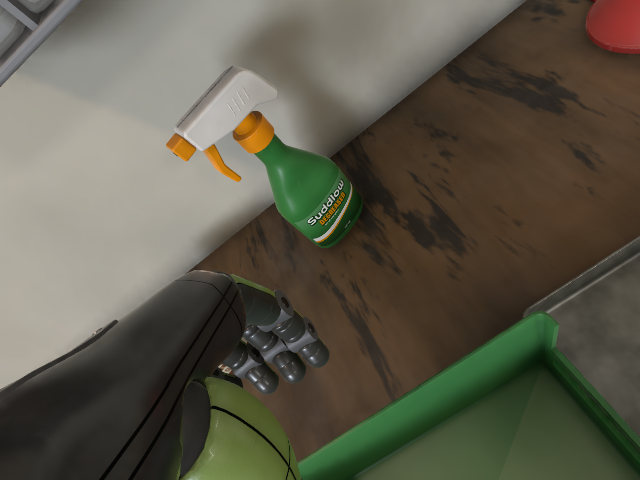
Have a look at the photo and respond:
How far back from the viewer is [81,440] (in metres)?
0.063

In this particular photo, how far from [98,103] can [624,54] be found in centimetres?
53.1

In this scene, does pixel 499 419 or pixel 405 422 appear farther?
pixel 499 419

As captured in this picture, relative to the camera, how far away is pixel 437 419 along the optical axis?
29.1 cm

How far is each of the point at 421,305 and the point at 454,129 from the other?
0.712ft

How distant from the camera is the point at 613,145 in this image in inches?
13.14

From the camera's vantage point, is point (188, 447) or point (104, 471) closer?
point (104, 471)

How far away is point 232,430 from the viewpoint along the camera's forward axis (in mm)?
88

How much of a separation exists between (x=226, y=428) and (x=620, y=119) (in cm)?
42.9

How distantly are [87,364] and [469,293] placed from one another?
1.068ft

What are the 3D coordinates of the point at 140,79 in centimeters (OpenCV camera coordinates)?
(-17.7, -15.8, 35.6)

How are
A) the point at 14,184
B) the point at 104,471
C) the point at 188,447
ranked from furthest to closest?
the point at 14,184 > the point at 188,447 > the point at 104,471

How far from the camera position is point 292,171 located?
1.146 feet

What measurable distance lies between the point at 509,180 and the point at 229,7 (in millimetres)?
323

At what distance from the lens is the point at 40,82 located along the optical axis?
326 mm

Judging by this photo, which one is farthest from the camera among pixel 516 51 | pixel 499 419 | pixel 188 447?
pixel 516 51

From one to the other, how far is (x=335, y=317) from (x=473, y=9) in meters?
0.411

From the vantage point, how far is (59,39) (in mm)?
311

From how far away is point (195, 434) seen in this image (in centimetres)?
8.4

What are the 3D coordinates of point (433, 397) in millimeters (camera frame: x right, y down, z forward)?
(74, 102, 234)

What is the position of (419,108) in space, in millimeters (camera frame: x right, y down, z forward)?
(130, -171, 470)

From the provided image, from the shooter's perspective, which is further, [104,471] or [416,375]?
[416,375]

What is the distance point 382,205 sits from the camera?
0.433m
